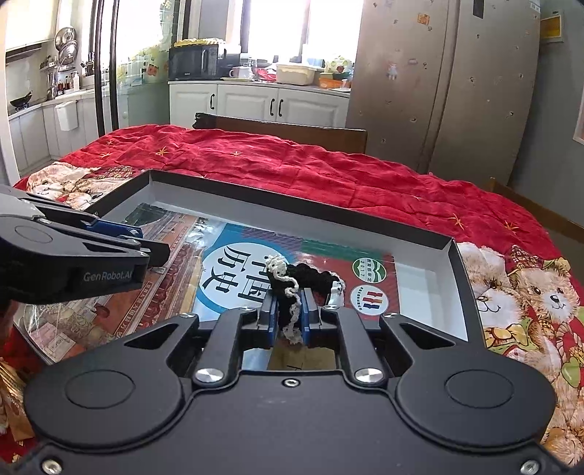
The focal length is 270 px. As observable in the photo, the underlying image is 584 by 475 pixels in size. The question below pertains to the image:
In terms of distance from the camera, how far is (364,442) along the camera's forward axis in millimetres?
36

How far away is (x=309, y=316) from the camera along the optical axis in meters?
0.10

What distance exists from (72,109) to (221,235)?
288.0 cm

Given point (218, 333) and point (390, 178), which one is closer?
point (218, 333)

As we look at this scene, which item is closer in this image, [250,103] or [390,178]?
[390,178]

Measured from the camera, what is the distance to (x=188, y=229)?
0.791ft

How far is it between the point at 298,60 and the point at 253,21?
22.86 inches

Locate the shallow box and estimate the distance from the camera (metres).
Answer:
(302, 210), 0.244 metres

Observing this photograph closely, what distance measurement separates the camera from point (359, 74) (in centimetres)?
106.7

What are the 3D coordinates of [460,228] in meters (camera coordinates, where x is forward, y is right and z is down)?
(0.304, 0.221, -0.002)

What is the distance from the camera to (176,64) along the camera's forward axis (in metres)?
1.66

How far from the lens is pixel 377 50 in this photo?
98.1cm

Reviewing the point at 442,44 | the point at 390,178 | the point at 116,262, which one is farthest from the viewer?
the point at 442,44

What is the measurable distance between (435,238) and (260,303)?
0.532ft

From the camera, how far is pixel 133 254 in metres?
0.12

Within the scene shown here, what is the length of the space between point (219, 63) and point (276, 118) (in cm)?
60.4

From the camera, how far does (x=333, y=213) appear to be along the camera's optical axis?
23.9 cm

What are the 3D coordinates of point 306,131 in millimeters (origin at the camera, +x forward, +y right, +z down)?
(653, 41, -247)

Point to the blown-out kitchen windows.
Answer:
(277, 26)

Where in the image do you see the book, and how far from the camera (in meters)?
[233,270], 0.207 meters
